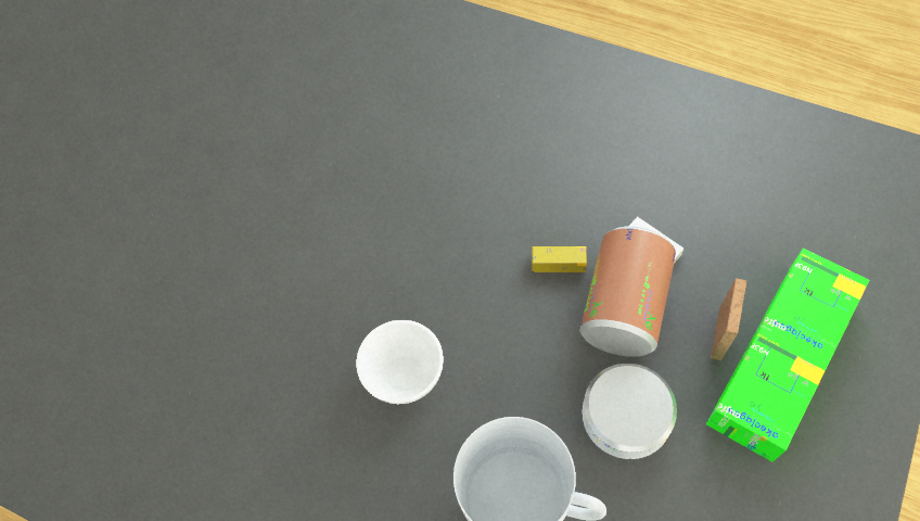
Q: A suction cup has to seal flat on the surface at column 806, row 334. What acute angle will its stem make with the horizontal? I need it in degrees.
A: 90
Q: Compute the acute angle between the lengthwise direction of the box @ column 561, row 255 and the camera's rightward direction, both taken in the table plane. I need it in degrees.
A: 2
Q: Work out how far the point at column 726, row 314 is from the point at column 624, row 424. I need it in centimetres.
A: 14
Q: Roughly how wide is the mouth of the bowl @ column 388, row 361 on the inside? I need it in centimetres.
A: 8
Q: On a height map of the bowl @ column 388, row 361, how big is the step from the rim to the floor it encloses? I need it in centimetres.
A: 4
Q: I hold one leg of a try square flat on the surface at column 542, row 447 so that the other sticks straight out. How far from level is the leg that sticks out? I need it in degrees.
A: 5
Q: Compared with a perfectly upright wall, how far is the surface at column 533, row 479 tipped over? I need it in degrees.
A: 90
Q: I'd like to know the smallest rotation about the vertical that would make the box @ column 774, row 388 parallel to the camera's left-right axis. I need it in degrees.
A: 57
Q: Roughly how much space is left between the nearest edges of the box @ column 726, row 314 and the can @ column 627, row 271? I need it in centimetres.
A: 6
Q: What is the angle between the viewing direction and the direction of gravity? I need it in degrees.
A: 27
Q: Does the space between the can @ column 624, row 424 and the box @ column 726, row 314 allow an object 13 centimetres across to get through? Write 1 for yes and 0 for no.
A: 0
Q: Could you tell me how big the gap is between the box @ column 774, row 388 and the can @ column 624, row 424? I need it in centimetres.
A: 3
